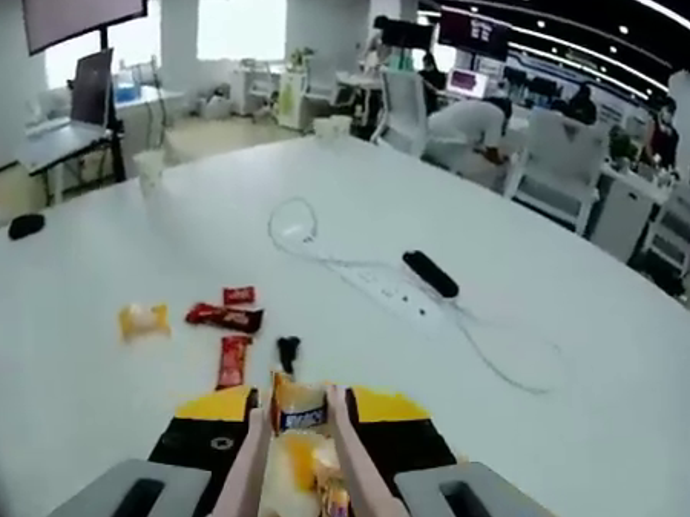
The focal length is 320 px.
Query: is pixel x=373, y=350 behind pixel x=75, y=140 depth-wise
a: Yes
b: No
Result: b
Query: Compare pixel x=152, y=52 with pixel x=443, y=292: which one is closer to the camera?
a: pixel x=152, y=52
b: pixel x=443, y=292
Result: b
Query: How far is pixel x=373, y=350 to pixel x=152, y=52?
a: 28.565 metres
b: 16.000 metres
c: 8.962 metres
d: 5.020 metres
Result: d
Query: What's the distance to pixel x=227, y=355 from the camera position?
a: 0.153 metres
b: 0.331 metres
c: 0.071 metres
d: 0.033 metres
Result: b
Query: Depth reading at pixel x=445, y=59?
a: 10.047 metres
b: 4.674 metres
c: 2.175 metres
d: 1.012 metres
Result: b
Query: what is distance of pixel x=477, y=48 to the camera
a: 4.162 metres
b: 2.093 metres
Result: b
Query: Let me check the distance from pixel x=227, y=355 to pixel x=75, y=140.
a: 1.162 metres
b: 0.799 metres
Result: b
